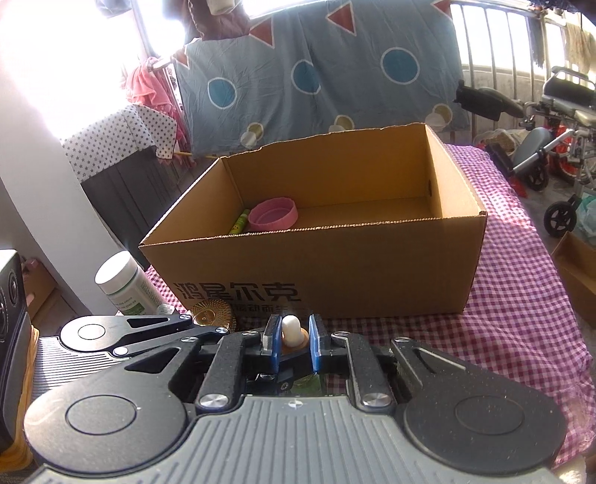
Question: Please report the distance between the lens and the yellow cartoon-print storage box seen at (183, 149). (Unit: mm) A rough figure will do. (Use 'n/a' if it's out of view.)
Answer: n/a

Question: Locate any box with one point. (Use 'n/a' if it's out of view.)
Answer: (373, 268)

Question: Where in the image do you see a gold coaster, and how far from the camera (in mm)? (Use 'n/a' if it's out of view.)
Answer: (212, 315), 234 mm

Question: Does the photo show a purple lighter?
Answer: no

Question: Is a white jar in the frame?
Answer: yes

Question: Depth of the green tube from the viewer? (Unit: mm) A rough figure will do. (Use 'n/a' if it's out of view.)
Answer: 395 mm

